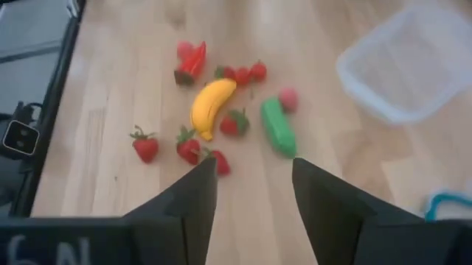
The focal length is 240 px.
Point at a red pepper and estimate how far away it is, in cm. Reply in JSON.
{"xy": [187, 72], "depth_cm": 37.2}
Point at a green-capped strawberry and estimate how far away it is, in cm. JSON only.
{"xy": [234, 122], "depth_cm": 32.2}
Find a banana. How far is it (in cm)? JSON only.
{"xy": [215, 93], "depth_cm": 34.5}
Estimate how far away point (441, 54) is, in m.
0.346
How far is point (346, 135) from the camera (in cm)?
32.0
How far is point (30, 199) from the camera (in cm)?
34.6
